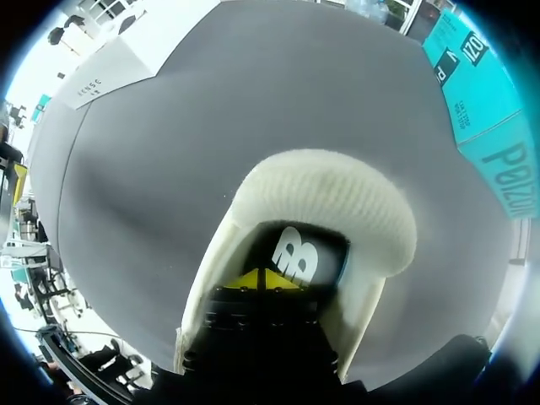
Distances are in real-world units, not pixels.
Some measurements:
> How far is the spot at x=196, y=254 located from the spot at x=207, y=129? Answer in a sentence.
Going straight from the spot at x=196, y=254 to the spot at x=207, y=129 covers 11.8 cm.
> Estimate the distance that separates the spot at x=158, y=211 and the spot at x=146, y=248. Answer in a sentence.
In the real scene, the spot at x=158, y=211 and the spot at x=146, y=248 are separated by 4.4 cm, point to point.
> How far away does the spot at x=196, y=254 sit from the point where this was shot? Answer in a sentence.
The camera sees the spot at x=196, y=254 at a depth of 14.9 cm.
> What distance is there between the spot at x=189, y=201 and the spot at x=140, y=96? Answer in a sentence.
In the real scene, the spot at x=189, y=201 and the spot at x=140, y=96 are separated by 19.0 cm, point to point.
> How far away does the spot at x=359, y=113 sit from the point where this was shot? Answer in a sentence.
Seen from the camera, the spot at x=359, y=113 lies at a depth of 14.2 cm.
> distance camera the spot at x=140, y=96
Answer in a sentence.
In camera coordinates, the spot at x=140, y=96 has a depth of 17.5 cm.
